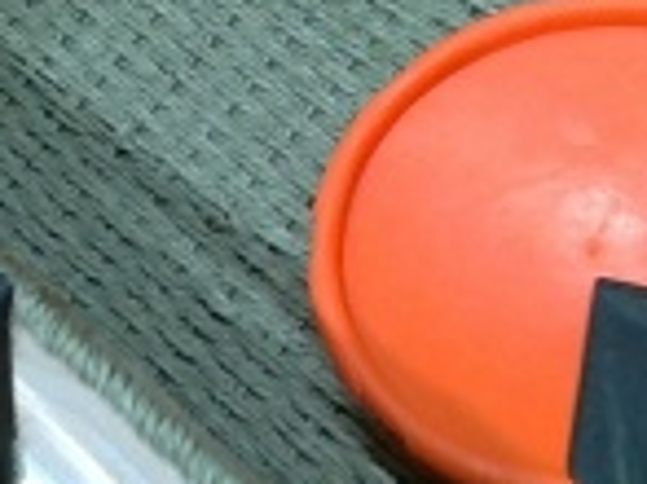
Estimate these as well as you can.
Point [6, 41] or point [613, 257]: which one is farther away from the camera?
Point [6, 41]
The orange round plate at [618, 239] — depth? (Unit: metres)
0.252 meters
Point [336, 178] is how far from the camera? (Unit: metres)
0.277 meters
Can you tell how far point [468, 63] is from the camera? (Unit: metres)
0.281 meters
